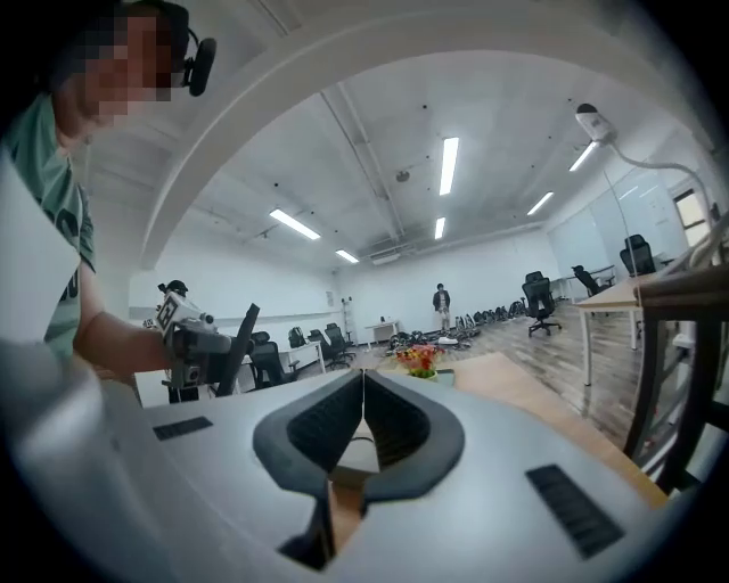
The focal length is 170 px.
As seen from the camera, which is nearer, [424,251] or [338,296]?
[424,251]

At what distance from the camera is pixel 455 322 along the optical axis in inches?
196.64

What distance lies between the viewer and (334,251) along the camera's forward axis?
5235 millimetres

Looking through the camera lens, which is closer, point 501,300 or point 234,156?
point 234,156

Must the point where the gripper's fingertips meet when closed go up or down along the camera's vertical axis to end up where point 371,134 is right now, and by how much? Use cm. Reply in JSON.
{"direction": "up", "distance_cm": 233.4}

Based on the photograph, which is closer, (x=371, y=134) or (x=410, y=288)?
(x=371, y=134)

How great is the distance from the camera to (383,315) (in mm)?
5756

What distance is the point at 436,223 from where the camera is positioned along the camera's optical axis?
12.164 feet

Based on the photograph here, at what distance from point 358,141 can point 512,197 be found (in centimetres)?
508.8

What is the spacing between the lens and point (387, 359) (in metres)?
3.785

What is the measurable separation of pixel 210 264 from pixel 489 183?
21.073 ft

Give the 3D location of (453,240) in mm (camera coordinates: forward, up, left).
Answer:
(4984, 1508, -2777)

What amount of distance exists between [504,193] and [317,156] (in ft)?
16.581

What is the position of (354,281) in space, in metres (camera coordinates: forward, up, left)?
(6.168, 0.244, 0.394)

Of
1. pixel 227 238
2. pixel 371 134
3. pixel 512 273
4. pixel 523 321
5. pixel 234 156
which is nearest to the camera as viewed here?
pixel 234 156

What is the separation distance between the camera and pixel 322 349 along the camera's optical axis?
12.872ft

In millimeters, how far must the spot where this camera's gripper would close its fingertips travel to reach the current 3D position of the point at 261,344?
2374

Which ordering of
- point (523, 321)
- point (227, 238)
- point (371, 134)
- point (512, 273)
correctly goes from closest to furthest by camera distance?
1. point (371, 134)
2. point (227, 238)
3. point (523, 321)
4. point (512, 273)

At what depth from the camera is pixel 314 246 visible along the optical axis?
468.3 cm

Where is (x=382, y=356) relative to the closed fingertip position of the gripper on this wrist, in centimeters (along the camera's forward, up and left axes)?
(399.6, -165.1, -41.4)

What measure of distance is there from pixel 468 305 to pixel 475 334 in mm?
1401

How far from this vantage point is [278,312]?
3.767 metres

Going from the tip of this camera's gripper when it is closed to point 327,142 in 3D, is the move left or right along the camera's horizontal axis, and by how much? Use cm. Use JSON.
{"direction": "left", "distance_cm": 53.2}

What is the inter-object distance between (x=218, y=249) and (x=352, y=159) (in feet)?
9.323

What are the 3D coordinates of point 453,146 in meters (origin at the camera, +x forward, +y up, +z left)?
(1.572, 1.699, -1.050)

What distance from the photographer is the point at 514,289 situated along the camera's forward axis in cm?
445.2

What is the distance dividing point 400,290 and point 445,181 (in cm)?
381.0
